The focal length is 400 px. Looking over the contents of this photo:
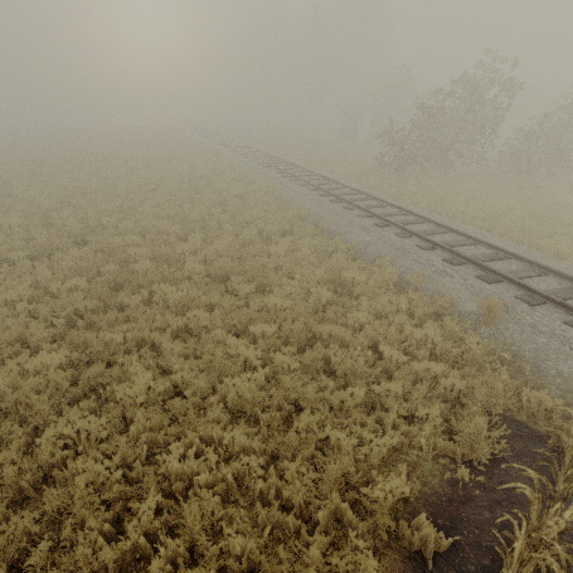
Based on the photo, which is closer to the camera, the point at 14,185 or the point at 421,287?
the point at 421,287

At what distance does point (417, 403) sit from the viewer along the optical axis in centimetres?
719

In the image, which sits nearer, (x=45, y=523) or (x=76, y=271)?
(x=45, y=523)

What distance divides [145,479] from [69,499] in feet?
3.00

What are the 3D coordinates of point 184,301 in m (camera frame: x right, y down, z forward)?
(-2.50, 0.34, 9.63)

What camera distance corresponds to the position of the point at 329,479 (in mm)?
5493

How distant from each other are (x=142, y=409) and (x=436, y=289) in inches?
306

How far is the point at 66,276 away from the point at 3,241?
14.2ft

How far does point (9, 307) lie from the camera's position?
9570 millimetres

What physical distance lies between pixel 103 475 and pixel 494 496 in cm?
539

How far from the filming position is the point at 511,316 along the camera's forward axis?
967cm

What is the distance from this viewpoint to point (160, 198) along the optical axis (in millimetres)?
18800

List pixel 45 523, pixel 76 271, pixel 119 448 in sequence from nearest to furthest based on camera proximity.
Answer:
pixel 45 523 → pixel 119 448 → pixel 76 271

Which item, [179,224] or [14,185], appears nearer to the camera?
[179,224]

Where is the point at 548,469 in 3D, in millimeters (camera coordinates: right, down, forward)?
(3882, 2697, 6626)

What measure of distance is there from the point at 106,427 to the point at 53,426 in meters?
0.82

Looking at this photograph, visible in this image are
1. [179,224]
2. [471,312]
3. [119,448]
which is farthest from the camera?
[179,224]

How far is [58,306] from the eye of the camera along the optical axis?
30.4 feet

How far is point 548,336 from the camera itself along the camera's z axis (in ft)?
29.4

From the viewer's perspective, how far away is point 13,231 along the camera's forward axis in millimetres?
13841

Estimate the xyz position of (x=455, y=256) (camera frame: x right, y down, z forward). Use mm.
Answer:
(4927, -947, 12339)

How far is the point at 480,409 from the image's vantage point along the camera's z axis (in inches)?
265
